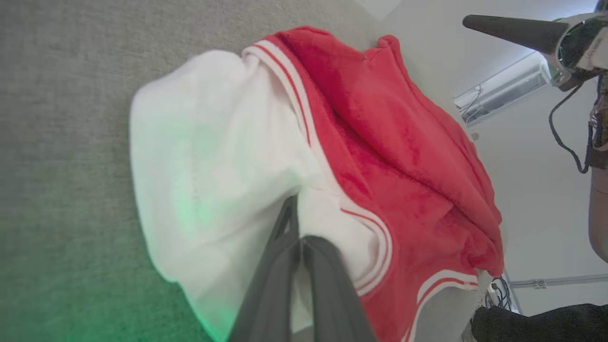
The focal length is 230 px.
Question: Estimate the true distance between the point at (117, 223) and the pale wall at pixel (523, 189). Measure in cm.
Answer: Approximately 165.1 centimetres.

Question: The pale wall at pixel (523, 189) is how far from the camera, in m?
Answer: Approximately 1.183 metres.

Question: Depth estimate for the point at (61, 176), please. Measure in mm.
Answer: Approximately 65 millimetres.

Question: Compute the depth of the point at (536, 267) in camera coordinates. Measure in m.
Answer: Approximately 1.040 metres.

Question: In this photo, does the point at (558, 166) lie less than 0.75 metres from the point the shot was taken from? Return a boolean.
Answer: False

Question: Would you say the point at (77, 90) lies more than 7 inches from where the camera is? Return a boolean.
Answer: False

